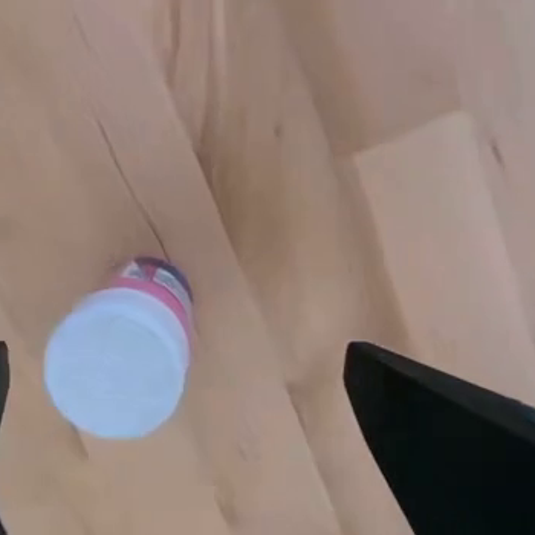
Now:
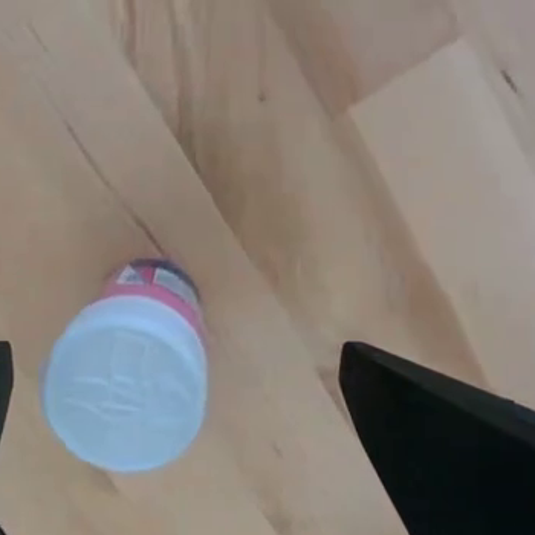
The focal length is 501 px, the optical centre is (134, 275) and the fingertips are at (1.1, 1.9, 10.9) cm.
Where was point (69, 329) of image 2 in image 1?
[73, 311]
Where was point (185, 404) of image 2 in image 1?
[165, 389]
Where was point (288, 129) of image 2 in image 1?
[296, 163]
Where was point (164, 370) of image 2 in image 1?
[151, 358]
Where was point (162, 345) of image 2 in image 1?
[153, 336]
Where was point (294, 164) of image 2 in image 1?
[296, 195]
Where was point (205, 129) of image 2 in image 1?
[223, 150]
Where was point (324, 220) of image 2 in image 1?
[314, 249]
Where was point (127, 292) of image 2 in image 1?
[129, 286]
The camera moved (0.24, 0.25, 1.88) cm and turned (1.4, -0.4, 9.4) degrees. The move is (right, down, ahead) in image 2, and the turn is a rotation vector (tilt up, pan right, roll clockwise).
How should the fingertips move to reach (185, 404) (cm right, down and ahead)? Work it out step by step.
Match in image 1: (165, 389)
Lens distortion: small
Corrected for the turn = (165, 389) rotated by (-1.4, 0.4, -9.4) degrees = (188, 395)
Disparity in y = 395 − 404 = -9 px, too small to triangulate
Estimated depth ≈ 10.8 cm
Right of the camera = (x − centre x) × depth / focal length = (185 − 134) × 10.8 / 501 = 1.1 cm
Down from the camera = (y − centre y) × depth / focal length = (404 − 275) × 10.8 / 501 = 2.8 cm
Offset = (right, down, depth) − fingertips = (1.1, 2.8, 10.8) − (1.1, 1.9, 10.9) = (0.0, 0.9, -0.1) cm
Is that point where the fingertips would close? yes
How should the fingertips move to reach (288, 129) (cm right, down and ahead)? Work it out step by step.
Match in image 1: (296, 163)
Lens distortion: small
Corrected for the turn = (296, 163) rotated by (-1.4, 0.4, -9.4) degrees = (279, 150)
Disparity in y = 150 − 129 = 21 px
Pixels from centre = 150 − 275 = -125 px
Depth = (focal length × move down − pixels from centre × move ahead) / disparity = (501 × 0.25 − (-125) × 1.88) / 21 = (125.25 − (-235)) / 21 = 360.25 / 21 = 17.2 cm
Right of the camera = (x − centre x) × depth / focal length = (288 − 134) × 17.2 / 501 = 5.3 cm
Down from the camera = (y − centre y) × depth / focal length = (129 − 275) × 17.2 / 501 = -5.0 cm
Offset = (right, down, depth) − fingertips = (5.3, -5.0, 17.2) − (1.1, 1.9, 10.9) = (4.2, -6.9, 6.3) cm
Is that point where the fingertips would close? no
